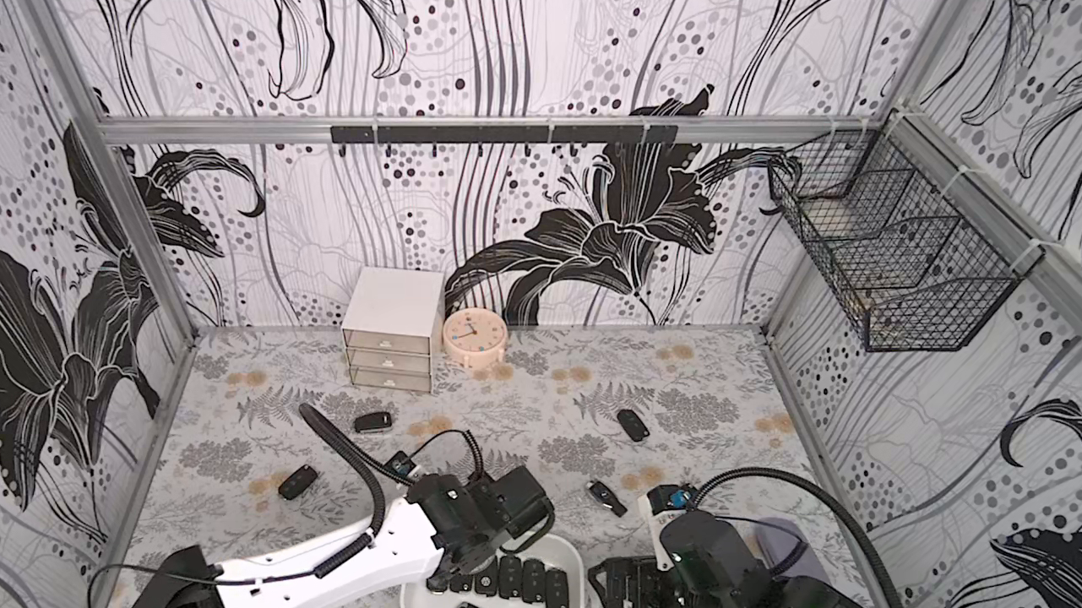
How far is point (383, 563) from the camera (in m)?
0.502
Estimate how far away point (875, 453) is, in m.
0.991
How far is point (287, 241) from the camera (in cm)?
111.5
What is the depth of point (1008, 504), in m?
0.752
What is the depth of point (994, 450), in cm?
77.3
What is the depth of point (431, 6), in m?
0.825
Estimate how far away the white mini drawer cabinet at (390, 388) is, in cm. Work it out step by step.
Real size ≈ 15.9 cm
Endpoints: (349, 382), (432, 395)
Size in the image = sqrt((432 - 349)^2 + (395 - 382)^2) = 84 px
Focal length ≈ 620 px
Distance from the camera = focal length * real size / size in the image = 620 * 15.9 / 84 = 117.4 cm
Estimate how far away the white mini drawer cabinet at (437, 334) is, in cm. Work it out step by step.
Real size ≈ 22.6 cm
Endpoints: (432, 395), (442, 273)
Size in the image = sqrt((442 - 432)^2 + (395 - 273)^2) = 122 px
Distance from the camera = focal length * real size / size in the image = 620 * 22.6 / 122 = 114.9 cm
